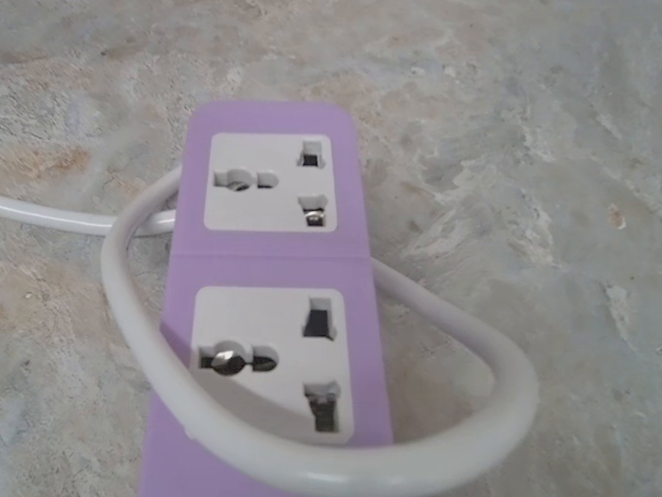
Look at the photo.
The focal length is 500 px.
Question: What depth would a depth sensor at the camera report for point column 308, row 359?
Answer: 10.3cm

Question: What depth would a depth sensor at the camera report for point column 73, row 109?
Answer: 20.5cm

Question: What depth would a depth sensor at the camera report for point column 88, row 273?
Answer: 16.8cm

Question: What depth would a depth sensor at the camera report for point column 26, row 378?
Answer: 14.6cm

